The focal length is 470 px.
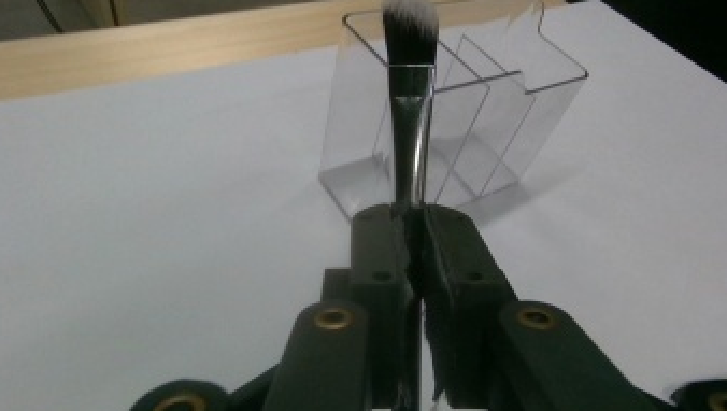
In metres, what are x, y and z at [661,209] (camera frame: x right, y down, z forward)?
(0.208, 0.003, 0.323)

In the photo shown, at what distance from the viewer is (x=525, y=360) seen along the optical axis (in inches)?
2.40

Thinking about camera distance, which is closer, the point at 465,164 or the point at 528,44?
the point at 465,164

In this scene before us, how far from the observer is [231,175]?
0.266 metres

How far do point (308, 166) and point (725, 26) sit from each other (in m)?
0.930

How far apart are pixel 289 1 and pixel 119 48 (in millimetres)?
1523

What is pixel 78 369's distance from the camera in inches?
7.27

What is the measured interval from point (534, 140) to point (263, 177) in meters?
0.158

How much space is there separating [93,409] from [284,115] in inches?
7.80

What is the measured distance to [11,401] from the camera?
0.567 ft

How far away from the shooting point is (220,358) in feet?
0.653

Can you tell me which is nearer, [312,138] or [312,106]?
[312,138]

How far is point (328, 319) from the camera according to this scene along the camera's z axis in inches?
2.76

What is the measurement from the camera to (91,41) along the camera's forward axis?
0.351m

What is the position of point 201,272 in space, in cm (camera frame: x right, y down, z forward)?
(-7.8, 3.2, 22.3)

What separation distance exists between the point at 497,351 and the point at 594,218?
10.54 inches

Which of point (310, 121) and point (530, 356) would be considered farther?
point (310, 121)

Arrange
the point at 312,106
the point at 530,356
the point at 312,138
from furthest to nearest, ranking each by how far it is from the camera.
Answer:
the point at 312,106, the point at 312,138, the point at 530,356

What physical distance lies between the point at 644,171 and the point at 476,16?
19.4cm

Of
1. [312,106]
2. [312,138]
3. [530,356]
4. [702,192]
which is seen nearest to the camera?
[530,356]

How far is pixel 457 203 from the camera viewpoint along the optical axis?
0.279 meters

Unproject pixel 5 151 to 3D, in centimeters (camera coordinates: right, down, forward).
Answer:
(-19.1, -2.9, 24.6)

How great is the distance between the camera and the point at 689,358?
0.247 meters
